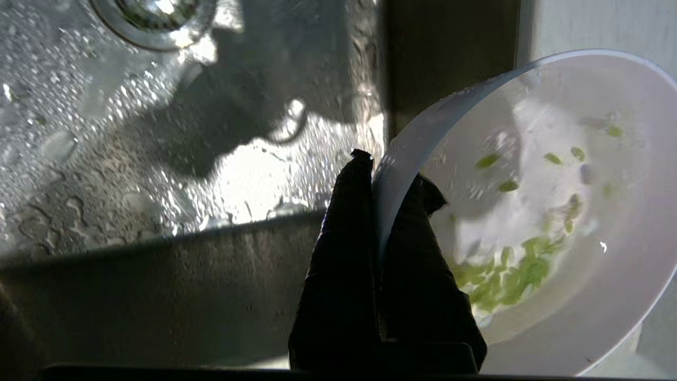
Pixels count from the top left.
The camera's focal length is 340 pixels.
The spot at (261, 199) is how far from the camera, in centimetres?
The spot at (261, 199) sits about 43.4 cm away.
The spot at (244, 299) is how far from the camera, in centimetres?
The spot at (244, 299) sits about 44.7 cm away.
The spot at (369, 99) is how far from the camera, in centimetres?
The spot at (369, 99) sits about 41.9 cm away.
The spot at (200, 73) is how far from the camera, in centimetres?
The spot at (200, 73) sits about 37.6 cm away.
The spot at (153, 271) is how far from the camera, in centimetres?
The spot at (153, 271) sits about 42.2 cm away.
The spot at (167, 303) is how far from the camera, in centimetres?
The spot at (167, 303) sits about 43.7 cm away.
